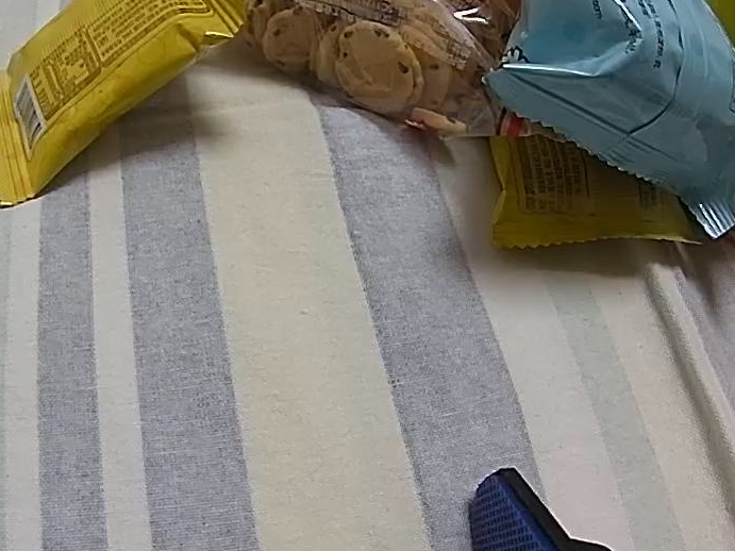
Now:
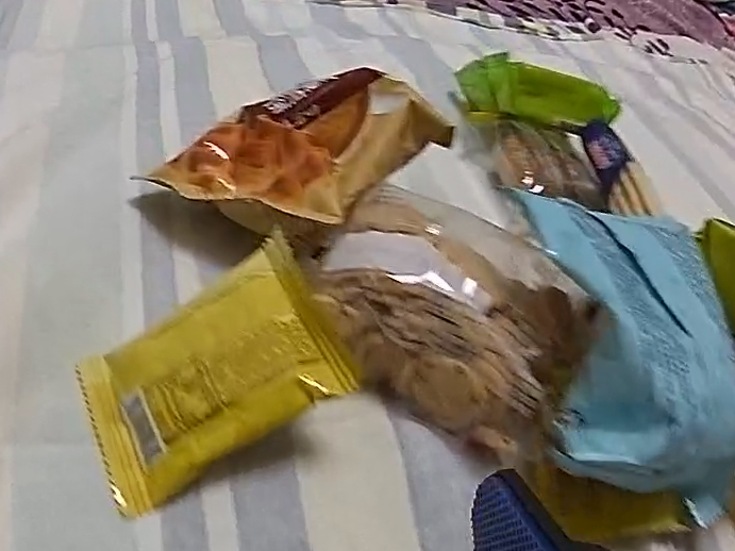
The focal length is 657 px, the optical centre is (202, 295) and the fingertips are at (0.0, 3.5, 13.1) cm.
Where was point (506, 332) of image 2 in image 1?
out of view
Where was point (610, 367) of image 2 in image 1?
out of view
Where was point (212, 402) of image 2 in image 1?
[91, 66]
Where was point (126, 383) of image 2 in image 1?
[18, 79]
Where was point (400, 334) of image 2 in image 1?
out of view
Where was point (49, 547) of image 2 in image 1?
out of view
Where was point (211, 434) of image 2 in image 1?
[89, 97]
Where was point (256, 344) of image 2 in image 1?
[138, 4]
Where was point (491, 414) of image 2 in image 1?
[429, 91]
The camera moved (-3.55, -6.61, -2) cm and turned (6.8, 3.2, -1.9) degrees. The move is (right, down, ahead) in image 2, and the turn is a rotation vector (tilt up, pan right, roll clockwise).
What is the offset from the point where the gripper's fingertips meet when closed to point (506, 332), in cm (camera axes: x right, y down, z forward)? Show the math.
Same point in image 1: out of view, so can't triangulate
Depth ≈ 17.6 cm
Right of the camera ≈ 8.8 cm
Down from the camera ≈ 1.1 cm
Offset = (right, down, depth) - fingertips = (8.8, 1.1, 17.6) - (0.0, 3.5, 13.1) = (8.8, -2.4, 4.5) cm
Would closing now pinch that exact spot? no
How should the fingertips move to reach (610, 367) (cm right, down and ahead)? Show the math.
Same point in image 1: out of view, so can't triangulate
Depth ≈ 14.0 cm
Right of the camera ≈ 10.2 cm
Down from the camera ≈ 1.8 cm
Offset = (right, down, depth) - fingertips = (10.2, 1.8, 14.0) - (0.0, 3.5, 13.1) = (10.2, -1.7, 0.9) cm
Would closing now pinch that exact spot? no
